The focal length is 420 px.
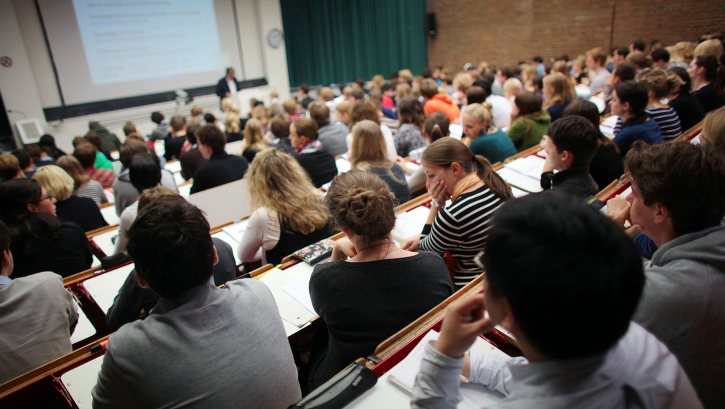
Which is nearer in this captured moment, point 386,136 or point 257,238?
point 257,238

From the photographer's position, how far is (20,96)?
7.27 meters

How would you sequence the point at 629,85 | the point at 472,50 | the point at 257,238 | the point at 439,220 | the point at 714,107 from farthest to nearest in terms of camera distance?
the point at 472,50 → the point at 714,107 → the point at 629,85 → the point at 257,238 → the point at 439,220

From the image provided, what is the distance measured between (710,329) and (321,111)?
13.3 ft

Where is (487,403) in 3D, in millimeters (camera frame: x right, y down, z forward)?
(309, 492, 1038)

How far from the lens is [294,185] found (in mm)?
2312

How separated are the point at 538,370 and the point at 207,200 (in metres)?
2.84

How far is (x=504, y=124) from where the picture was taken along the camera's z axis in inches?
193

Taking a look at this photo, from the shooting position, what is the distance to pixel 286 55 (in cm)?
1138

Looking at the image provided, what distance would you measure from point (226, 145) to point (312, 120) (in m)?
1.56

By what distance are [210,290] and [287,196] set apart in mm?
1165

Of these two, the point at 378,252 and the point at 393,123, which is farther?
the point at 393,123

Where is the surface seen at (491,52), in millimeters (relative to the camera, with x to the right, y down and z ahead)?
(3306, -3885, 10703)

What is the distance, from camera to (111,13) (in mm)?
7855

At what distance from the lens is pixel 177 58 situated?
888 centimetres

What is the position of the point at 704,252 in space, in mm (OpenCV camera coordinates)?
(853, 119, 1046)

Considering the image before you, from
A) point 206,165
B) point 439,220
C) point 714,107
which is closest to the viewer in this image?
point 439,220

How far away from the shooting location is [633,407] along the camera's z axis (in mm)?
631

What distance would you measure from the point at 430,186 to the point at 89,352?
1520 millimetres

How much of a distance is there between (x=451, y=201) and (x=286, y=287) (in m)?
0.86

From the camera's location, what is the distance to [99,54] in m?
7.93

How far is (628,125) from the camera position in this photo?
3.00 m

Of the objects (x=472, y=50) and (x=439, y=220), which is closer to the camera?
(x=439, y=220)
